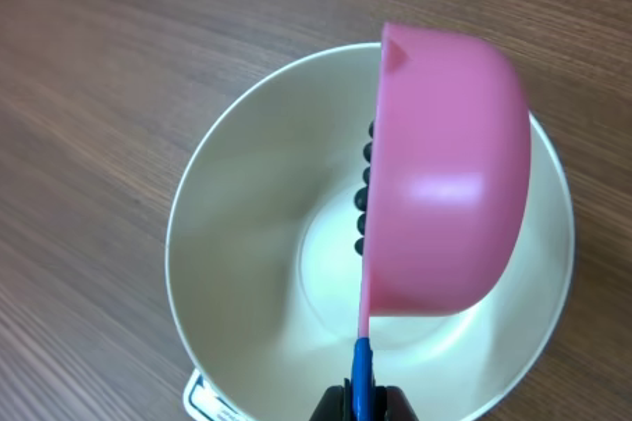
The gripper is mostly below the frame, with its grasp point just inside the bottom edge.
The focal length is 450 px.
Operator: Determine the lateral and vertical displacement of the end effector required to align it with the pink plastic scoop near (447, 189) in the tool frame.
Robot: Right 0.7 inches; up 1.7 inches.
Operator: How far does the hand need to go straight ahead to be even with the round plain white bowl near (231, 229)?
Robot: 5.6 inches.
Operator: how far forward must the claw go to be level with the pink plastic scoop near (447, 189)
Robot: 0.7 inches.
